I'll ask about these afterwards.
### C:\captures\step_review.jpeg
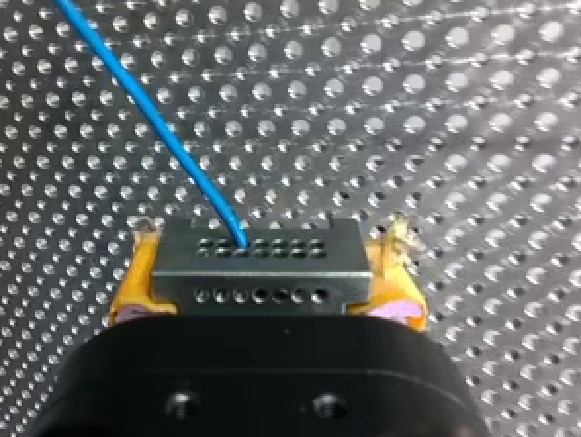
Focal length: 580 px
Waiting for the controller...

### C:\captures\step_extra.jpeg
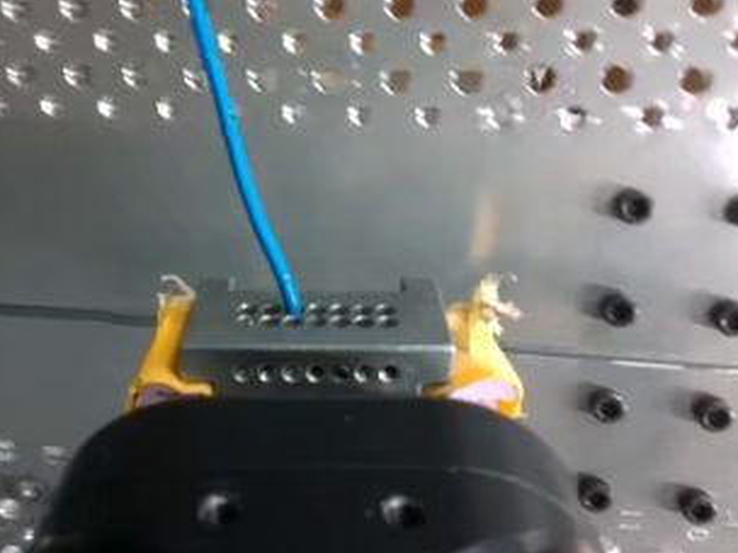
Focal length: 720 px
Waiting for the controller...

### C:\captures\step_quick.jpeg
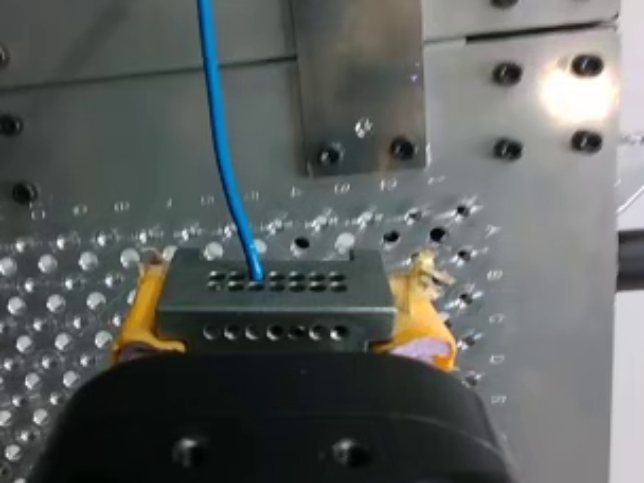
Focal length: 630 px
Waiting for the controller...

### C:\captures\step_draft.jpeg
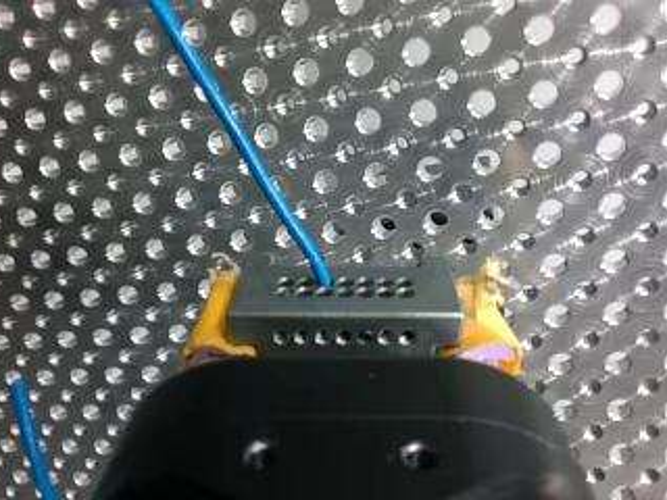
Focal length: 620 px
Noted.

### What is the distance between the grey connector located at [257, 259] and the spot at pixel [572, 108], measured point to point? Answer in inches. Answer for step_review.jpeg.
8.6 inches.

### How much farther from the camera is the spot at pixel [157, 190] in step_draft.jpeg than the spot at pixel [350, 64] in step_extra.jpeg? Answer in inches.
1.5 inches.

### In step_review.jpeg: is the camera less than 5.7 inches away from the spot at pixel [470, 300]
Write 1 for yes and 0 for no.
0

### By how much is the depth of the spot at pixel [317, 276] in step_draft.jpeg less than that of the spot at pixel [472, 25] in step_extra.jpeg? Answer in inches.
3.5 inches.

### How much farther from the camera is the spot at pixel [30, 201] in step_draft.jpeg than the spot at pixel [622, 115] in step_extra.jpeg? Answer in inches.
2.5 inches.

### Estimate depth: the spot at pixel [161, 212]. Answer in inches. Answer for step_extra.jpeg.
9.3 inches.

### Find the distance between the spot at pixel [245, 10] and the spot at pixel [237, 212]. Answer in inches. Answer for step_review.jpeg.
4.5 inches.

